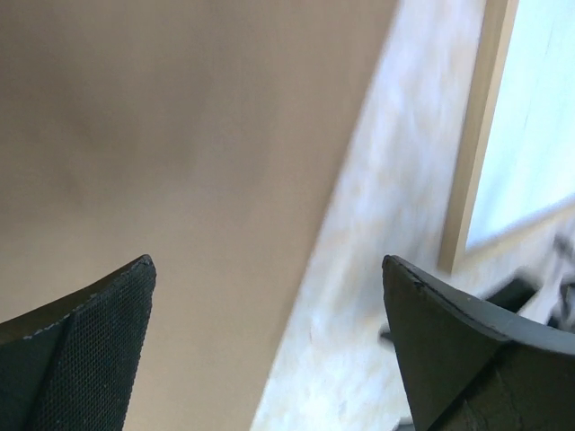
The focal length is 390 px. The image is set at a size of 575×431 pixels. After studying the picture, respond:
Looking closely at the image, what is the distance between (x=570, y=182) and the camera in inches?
19.86

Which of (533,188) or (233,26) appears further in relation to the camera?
(533,188)

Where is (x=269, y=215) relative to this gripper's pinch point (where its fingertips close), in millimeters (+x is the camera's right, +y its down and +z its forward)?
(-4, -20, 86)

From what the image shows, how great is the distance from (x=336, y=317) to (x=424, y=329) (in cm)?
20.8

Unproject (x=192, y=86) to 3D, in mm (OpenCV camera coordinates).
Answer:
(-45, -61, 181)

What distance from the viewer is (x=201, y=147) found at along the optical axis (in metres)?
0.194

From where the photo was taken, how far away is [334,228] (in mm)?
273

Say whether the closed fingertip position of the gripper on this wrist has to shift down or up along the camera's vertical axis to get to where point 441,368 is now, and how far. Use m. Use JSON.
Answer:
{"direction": "down", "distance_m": 0.020}

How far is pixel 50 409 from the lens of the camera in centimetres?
7.5

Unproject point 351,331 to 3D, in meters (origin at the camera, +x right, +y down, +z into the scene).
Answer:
(0.054, 0.099, 0.332)

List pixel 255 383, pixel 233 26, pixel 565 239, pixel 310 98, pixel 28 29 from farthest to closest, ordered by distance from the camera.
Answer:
1. pixel 565 239
2. pixel 255 383
3. pixel 310 98
4. pixel 233 26
5. pixel 28 29

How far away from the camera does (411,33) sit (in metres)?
0.252

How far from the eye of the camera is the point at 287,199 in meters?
0.239

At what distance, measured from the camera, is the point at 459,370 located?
91 mm

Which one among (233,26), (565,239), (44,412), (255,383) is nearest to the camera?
(44,412)

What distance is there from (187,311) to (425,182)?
212 millimetres

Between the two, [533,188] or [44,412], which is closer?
[44,412]

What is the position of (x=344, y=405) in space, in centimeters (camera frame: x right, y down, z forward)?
(5.4, 18.0, 36.8)

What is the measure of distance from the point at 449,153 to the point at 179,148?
9.17 inches

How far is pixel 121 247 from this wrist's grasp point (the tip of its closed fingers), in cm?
8.4

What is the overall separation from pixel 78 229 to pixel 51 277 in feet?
0.085

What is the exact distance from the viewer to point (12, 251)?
6.25 inches

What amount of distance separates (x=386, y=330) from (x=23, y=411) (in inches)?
13.14

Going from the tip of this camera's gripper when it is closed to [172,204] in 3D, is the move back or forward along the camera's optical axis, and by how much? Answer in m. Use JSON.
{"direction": "forward", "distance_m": 0.046}

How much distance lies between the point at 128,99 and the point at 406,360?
15.0 cm

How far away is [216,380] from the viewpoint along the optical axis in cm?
25.6

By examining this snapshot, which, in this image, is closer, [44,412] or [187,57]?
[44,412]
